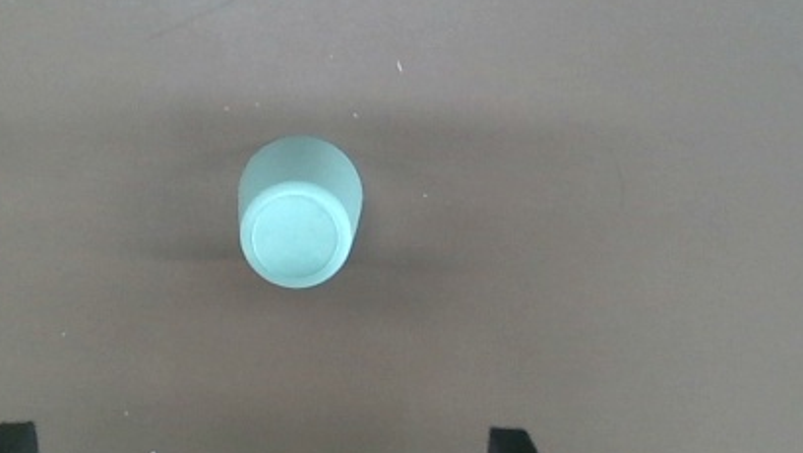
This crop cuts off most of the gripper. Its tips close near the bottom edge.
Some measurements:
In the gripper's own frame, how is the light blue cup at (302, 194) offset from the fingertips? right 0.003 metres, up 0.022 metres and forward 0.218 metres
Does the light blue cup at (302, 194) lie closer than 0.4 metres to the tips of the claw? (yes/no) yes
